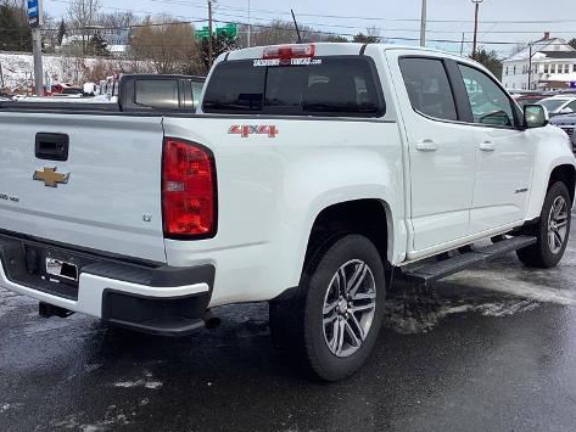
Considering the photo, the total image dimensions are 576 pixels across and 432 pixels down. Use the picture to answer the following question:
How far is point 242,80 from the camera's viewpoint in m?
5.02

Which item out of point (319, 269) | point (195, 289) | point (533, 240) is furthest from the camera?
point (533, 240)

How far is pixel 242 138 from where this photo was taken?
121 inches

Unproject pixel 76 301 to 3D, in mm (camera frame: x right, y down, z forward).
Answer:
(-1069, 430, 3243)

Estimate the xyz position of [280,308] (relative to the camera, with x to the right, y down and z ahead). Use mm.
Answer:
(-41, 511, 3595)

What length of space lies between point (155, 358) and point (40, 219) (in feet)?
4.02

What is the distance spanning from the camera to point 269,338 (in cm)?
457

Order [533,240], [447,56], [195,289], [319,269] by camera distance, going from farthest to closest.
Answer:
[533,240] > [447,56] > [319,269] > [195,289]

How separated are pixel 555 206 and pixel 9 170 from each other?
5.05 m

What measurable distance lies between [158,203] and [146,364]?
1537mm

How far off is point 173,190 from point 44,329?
92.8 inches

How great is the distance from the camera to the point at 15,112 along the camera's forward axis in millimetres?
3581

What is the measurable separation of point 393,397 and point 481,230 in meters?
1.95

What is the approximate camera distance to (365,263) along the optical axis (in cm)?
396

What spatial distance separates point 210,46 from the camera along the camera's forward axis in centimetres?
4949

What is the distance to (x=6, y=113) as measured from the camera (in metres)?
3.65

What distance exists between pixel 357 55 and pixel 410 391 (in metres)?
2.21

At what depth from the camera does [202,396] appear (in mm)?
3666

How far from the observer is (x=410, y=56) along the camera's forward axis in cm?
459

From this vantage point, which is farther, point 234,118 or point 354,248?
point 354,248

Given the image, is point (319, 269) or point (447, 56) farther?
point (447, 56)

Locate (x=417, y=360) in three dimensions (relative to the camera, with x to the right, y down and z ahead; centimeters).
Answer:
(83, 93, 423)

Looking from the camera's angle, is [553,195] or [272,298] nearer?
[272,298]
